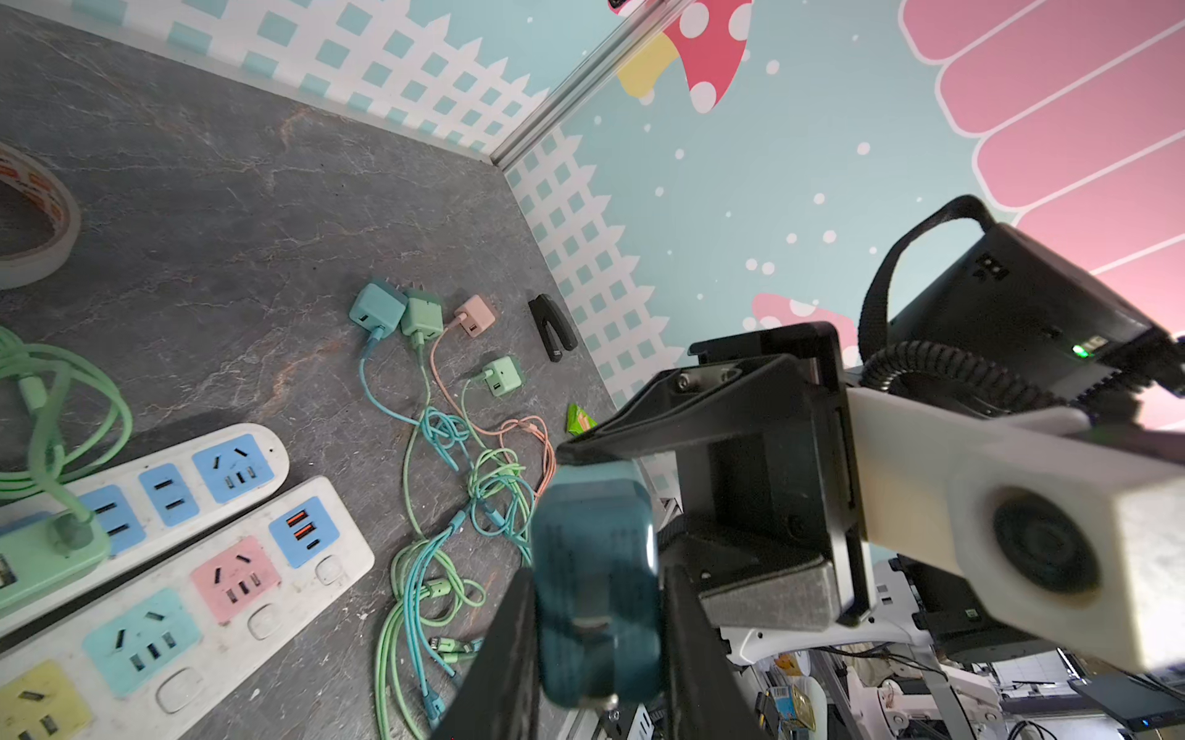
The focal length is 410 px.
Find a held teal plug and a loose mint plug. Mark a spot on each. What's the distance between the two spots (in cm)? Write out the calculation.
Held teal plug: at (597, 578), depth ≈ 8.1 cm
Loose mint plug: at (421, 312), depth ≈ 45.4 cm
Offset in the image plane ≈ 21.3 cm
Depth offset = 45.4 − 8.1 = 37.3 cm
Distance = √(offset in the image plane² + depth offset²) = √(21.3² + 37.3²) = 43.0 cm
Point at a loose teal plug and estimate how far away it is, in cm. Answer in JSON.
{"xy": [374, 306], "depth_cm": 41.1}
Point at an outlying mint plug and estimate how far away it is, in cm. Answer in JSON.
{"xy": [501, 377], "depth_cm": 52.4}
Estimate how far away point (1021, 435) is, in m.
0.09
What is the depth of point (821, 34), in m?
0.61
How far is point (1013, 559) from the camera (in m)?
0.09
